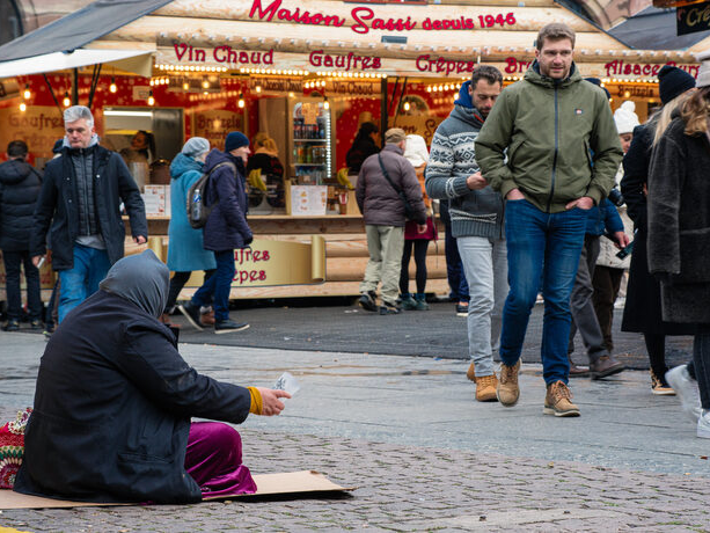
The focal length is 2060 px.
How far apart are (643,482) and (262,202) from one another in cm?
1703

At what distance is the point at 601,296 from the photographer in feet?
47.6

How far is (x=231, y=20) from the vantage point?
2369 cm

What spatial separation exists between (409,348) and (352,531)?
33.9 feet

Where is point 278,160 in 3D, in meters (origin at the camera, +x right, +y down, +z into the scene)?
(-1.03, -1.43, 27.75)

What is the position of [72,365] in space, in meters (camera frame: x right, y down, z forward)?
(-1.01, 0.35, 7.35)

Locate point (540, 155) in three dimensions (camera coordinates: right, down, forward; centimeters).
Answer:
(98, -58, 1084)

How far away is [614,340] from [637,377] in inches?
123

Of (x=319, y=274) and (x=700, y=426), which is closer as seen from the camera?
(x=700, y=426)

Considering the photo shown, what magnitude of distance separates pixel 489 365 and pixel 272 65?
38.4ft

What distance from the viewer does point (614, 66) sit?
2561cm

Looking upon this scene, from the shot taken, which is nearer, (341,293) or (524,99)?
(524,99)

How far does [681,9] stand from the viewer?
18018 millimetres

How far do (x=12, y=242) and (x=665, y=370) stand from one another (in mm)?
10600

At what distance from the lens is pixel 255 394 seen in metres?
7.70

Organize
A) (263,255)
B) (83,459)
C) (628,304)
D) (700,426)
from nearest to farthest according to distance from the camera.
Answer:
1. (83,459)
2. (700,426)
3. (628,304)
4. (263,255)

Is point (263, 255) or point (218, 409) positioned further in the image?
point (263, 255)

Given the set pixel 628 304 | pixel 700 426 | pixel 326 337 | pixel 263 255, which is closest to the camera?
pixel 700 426

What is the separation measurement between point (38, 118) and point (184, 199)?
25.2ft

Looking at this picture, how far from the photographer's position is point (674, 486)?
8203 mm

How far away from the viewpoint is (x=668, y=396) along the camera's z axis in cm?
1248

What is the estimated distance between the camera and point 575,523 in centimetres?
719

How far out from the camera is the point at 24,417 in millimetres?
8047
